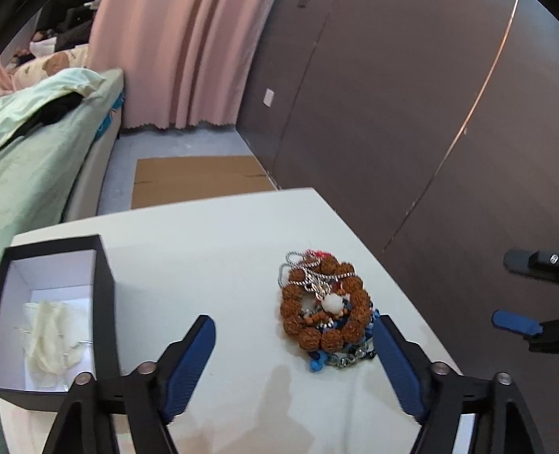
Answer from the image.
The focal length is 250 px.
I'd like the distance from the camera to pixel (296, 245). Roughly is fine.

Looks like 28 centimetres.

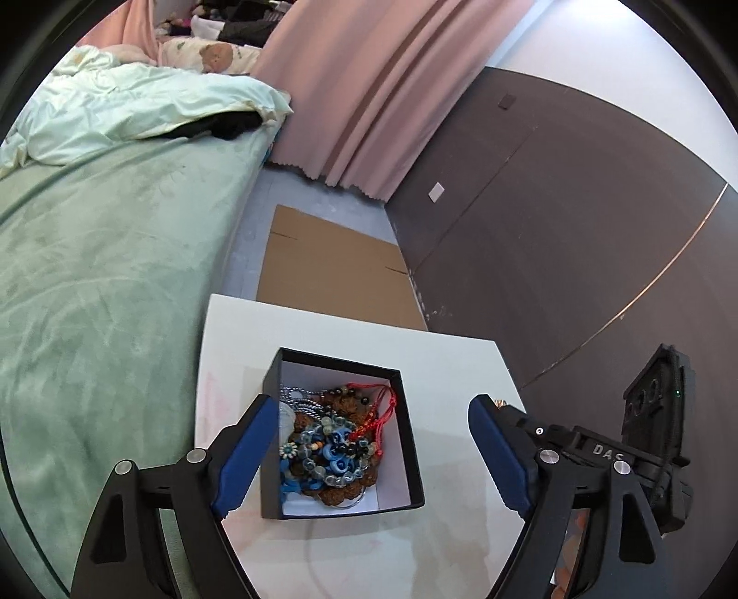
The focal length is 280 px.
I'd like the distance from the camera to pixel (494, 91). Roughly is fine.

Looks like 98 centimetres.

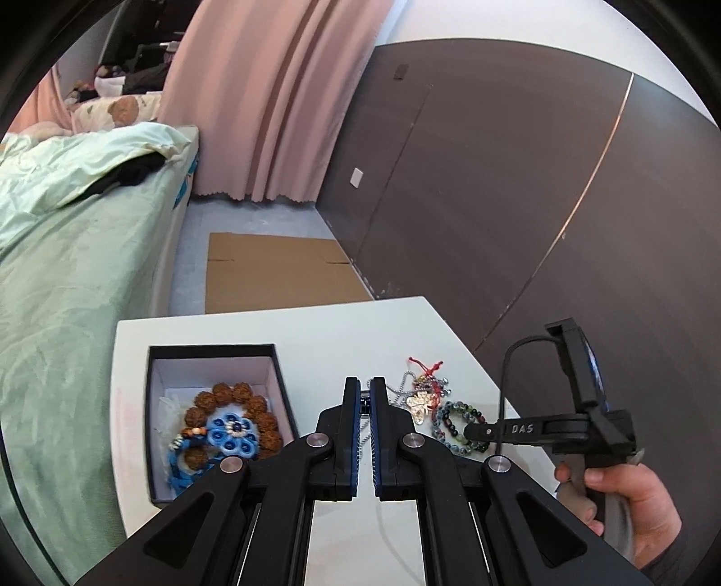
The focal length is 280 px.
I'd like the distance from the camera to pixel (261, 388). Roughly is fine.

Looks like 22 centimetres.

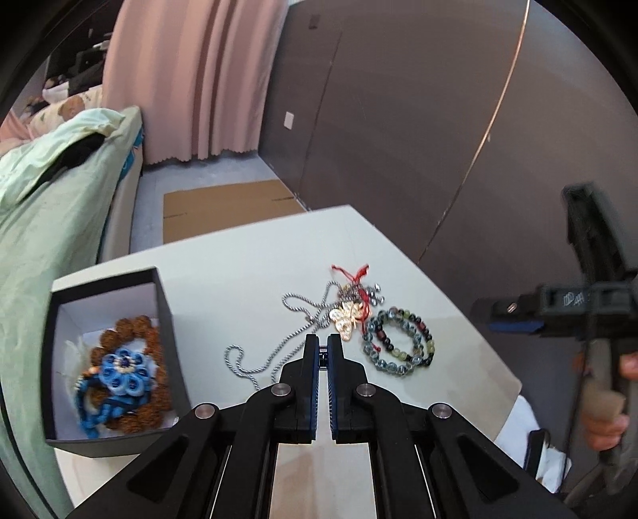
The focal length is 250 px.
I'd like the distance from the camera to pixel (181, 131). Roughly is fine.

Looks like 109 centimetres.

